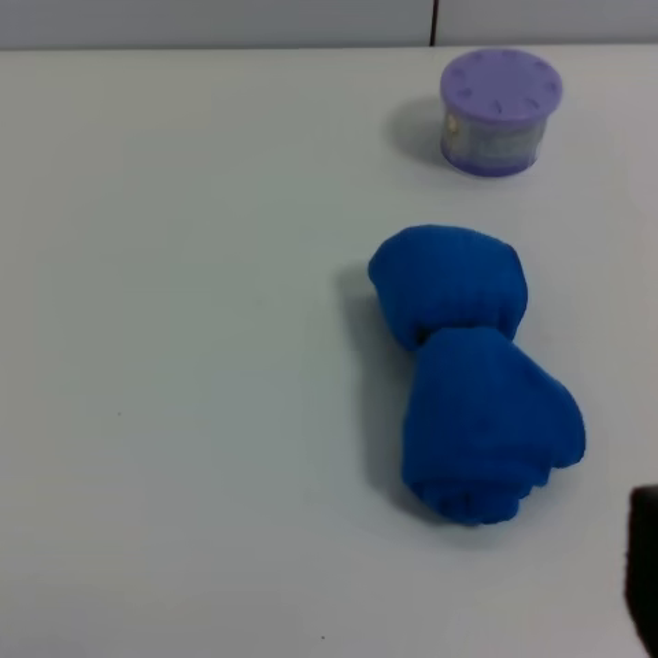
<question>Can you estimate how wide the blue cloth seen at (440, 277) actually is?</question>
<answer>7.4 cm</answer>
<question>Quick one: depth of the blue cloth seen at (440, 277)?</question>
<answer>41.6 cm</answer>
